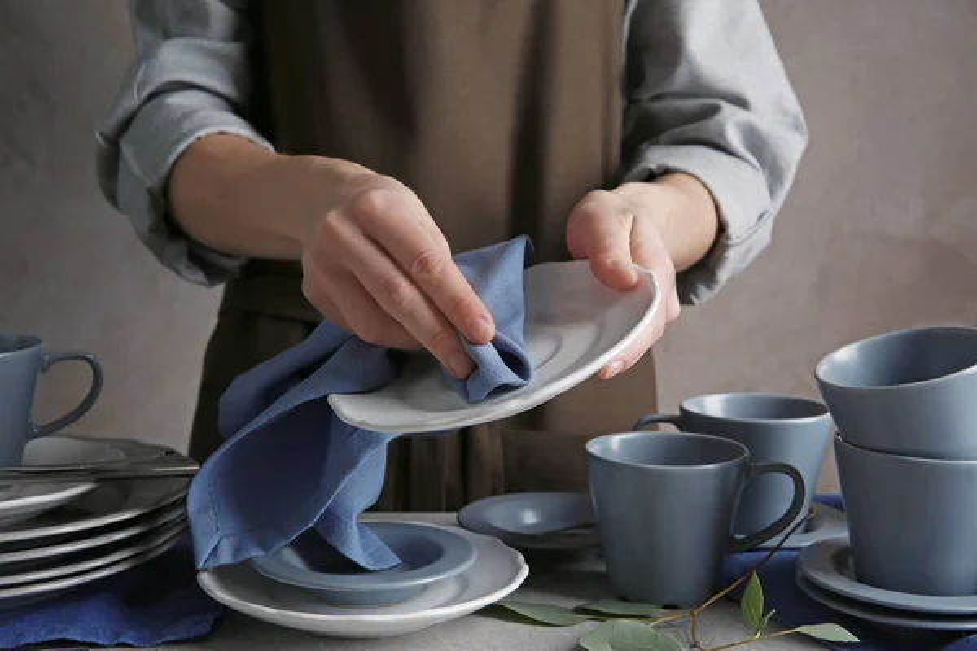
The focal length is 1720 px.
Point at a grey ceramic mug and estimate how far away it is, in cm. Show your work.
Pixel: (673, 511)
Endpoints: (600, 534), (797, 471)
Size in the image = sqrt((797 - 600)**2 + (534 - 471)**2) = 207 px
Real size ~ 12.7 cm
Distance = focal length * real size / size in the image = 1720 * 12.7 / 207 = 105.5 cm
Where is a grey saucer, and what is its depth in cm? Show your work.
Pixel: (363, 583)
Endpoints: (254, 568), (474, 555)
Size in the image = sqrt((474 - 254)**2 + (568 - 555)**2) = 220 px
Real size ~ 13.3 cm
Distance = focal length * real size / size in the image = 1720 * 13.3 / 220 = 104.0 cm
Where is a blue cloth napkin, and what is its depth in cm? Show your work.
Pixel: (318, 446)
Endpoints: (194, 544), (530, 254)
Size in the image = sqrt((530 - 194)**2 + (544 - 254)**2) = 444 px
Real size ~ 27.0 cm
Distance = focal length * real size / size in the image = 1720 * 27.0 / 444 = 104.6 cm
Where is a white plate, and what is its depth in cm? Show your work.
Pixel: (551, 342)
Endpoints: (349, 423), (658, 287)
Size in the image = sqrt((658 - 349)**2 + (423 - 287)**2) = 338 px
Real size ~ 19.9 cm
Distance = focal length * real size / size in the image = 1720 * 19.9 / 338 = 101.3 cm
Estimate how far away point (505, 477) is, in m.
1.378
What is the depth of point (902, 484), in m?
1.007
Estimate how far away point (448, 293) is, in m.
1.000
